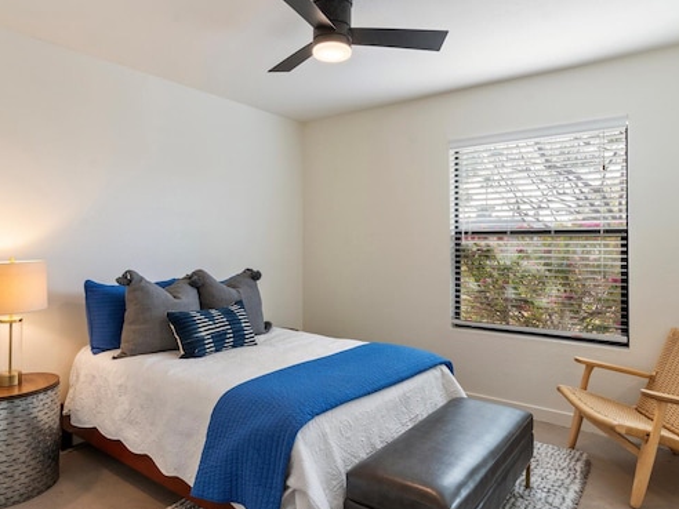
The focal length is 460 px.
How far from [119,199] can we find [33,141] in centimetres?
63

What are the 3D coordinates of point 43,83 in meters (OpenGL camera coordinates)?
(-1.90, 1.10, -2.93)

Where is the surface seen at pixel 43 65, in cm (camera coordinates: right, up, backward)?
(-189, 121, -292)

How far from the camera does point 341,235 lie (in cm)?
456

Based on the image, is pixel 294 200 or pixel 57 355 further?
pixel 294 200

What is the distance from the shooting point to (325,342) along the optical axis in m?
3.09

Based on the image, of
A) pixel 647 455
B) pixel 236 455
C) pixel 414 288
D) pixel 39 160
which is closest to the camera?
pixel 236 455

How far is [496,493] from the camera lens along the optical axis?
1935 mm

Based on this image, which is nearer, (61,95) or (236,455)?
(236,455)

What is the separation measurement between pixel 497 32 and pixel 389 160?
161 centimetres

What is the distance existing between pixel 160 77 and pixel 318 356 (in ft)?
8.10

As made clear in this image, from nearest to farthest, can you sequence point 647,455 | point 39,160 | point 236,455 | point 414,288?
point 236,455
point 647,455
point 39,160
point 414,288

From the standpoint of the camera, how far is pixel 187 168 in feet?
12.4

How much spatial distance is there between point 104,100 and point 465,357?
11.2 ft

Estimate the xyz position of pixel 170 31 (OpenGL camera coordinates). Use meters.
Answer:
(-1.01, 1.34, -2.74)

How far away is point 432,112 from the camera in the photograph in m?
3.95

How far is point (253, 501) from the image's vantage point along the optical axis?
1812mm

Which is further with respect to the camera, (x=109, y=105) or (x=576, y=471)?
(x=109, y=105)

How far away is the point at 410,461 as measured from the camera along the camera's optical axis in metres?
1.81

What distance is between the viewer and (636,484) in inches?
91.3

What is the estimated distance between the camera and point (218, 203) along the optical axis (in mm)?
4035

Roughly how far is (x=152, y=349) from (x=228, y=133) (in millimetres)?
2121

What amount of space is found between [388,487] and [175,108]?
3196mm
